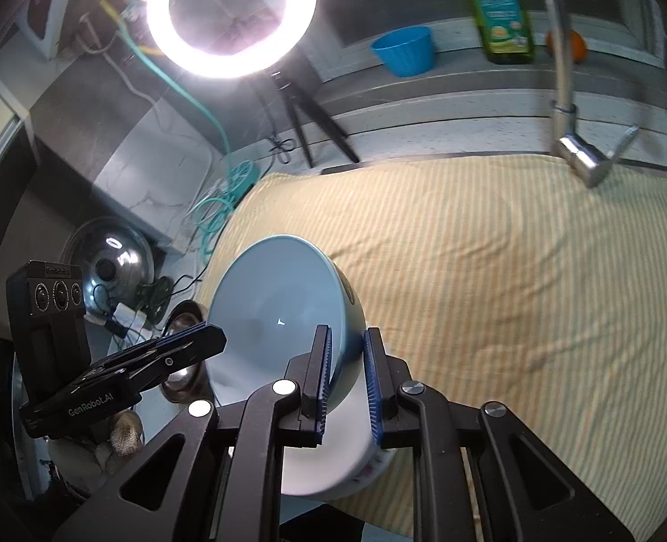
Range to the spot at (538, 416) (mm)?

Roughly 152 mm.

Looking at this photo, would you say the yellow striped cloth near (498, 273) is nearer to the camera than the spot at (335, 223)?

Yes.

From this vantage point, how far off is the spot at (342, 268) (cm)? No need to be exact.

It's roughly 32 cm from the lens.

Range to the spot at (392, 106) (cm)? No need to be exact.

Estimated at 41 cm.

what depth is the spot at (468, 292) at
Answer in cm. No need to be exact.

Its depth is about 23 cm.

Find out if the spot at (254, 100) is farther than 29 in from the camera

No.

